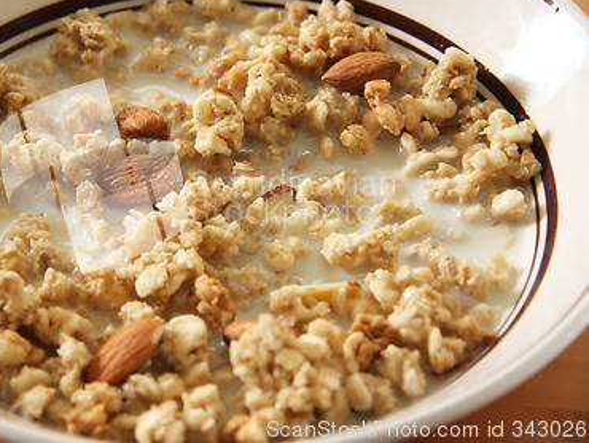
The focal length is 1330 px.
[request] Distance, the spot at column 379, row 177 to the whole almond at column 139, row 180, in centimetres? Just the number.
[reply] 6.6
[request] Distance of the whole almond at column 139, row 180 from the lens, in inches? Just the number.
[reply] 14.1
